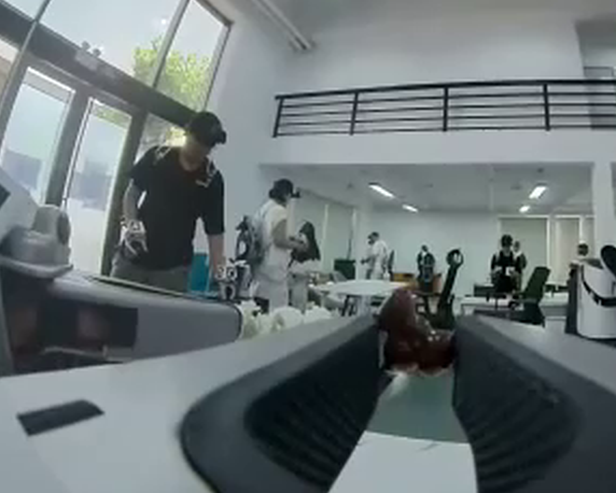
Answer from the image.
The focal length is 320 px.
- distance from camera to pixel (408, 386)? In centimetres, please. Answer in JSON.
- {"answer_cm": 263.3}
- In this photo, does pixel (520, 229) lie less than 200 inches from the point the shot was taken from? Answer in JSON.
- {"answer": false}
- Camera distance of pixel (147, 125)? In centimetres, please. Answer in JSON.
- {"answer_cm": 423.1}
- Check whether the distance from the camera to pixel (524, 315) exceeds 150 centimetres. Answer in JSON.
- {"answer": true}
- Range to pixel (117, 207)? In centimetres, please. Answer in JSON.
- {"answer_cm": 406.2}
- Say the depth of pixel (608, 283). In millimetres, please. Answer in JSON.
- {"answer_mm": 2329}
